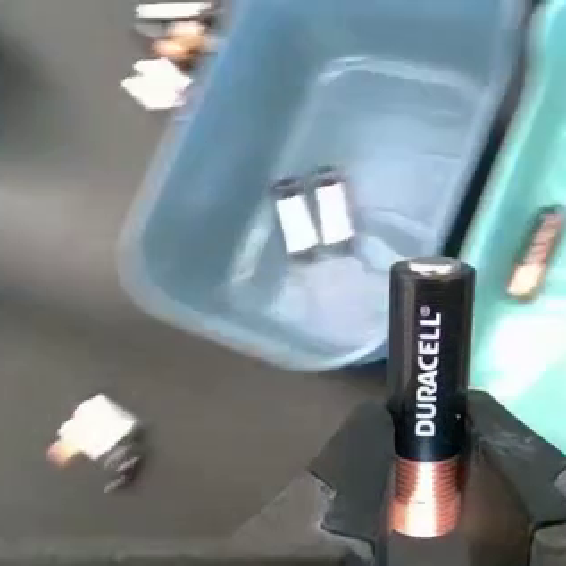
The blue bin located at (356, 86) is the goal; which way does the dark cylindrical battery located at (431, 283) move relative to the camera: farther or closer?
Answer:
farther
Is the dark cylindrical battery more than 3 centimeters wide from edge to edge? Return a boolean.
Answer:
false
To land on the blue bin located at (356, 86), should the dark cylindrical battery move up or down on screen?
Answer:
up
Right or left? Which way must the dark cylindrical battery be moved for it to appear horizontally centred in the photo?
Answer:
left
